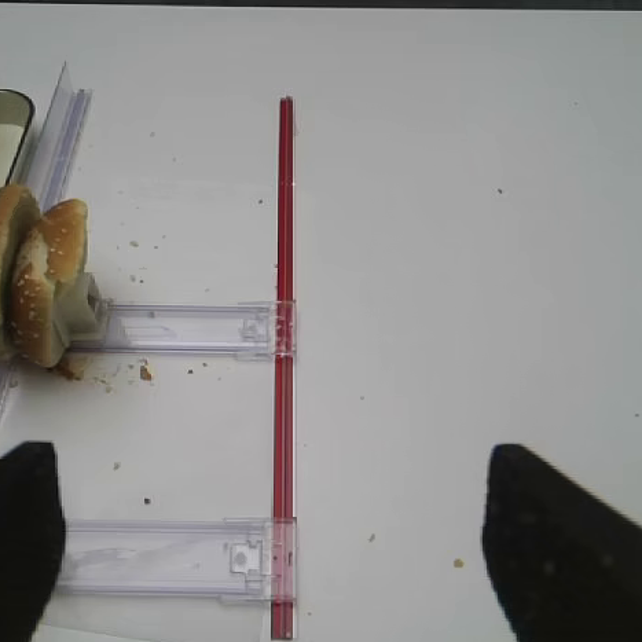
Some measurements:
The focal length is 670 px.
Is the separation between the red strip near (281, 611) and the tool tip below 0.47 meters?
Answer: Yes.
